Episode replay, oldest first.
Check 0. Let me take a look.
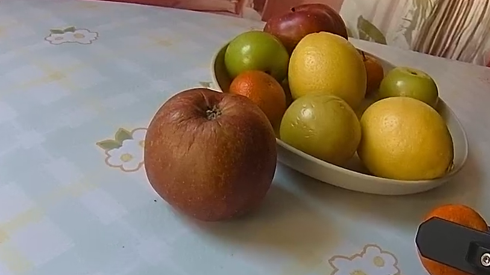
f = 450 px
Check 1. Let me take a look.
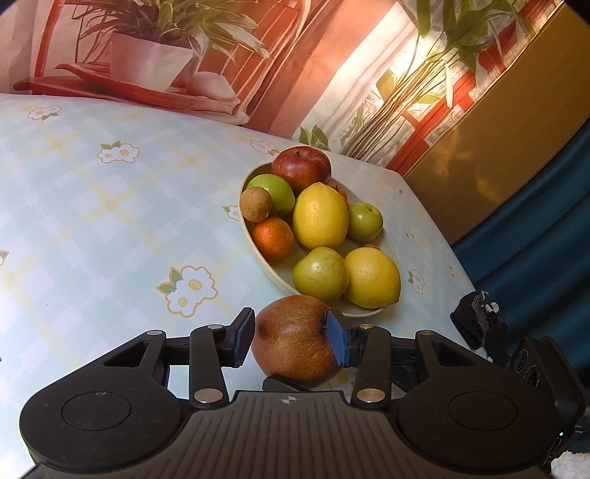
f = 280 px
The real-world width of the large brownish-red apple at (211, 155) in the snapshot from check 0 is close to 2.5 inches.
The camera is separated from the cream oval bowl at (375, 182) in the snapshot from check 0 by 9.6 inches.
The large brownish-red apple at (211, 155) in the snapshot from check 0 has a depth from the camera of 7.7 inches.
